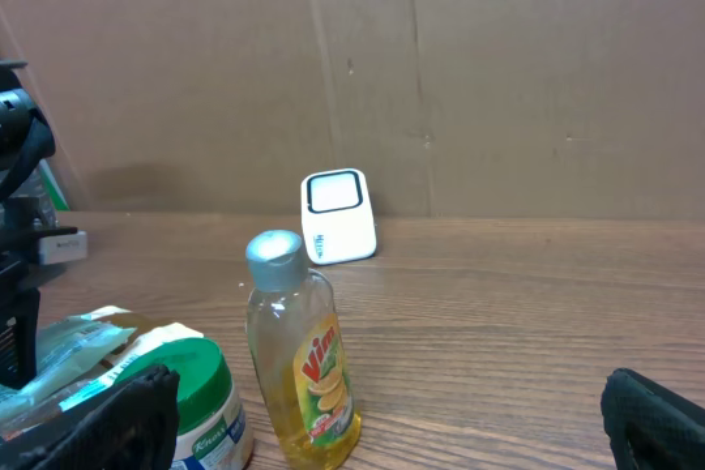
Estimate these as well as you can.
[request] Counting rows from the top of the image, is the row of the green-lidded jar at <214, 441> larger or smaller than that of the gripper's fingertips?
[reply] larger
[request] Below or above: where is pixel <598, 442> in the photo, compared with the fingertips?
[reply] below
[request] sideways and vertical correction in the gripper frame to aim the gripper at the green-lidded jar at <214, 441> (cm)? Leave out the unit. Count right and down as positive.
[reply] [-11.6, 15.5]
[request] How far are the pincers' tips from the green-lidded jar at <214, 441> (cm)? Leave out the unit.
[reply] 22.2
